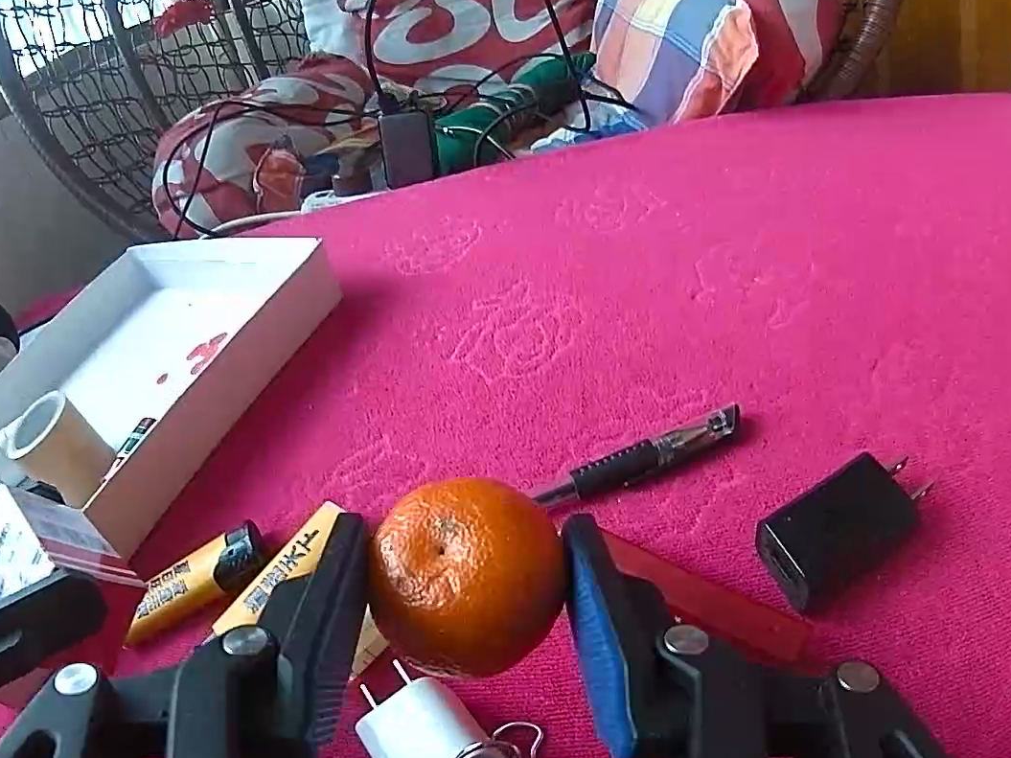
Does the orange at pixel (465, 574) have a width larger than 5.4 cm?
no
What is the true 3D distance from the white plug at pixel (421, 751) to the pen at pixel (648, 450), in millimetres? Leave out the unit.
119
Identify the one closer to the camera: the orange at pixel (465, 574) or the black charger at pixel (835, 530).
orange
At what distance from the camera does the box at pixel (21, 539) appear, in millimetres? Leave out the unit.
120
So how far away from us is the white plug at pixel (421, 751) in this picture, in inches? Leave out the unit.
5
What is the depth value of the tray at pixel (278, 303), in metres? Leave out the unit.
0.30
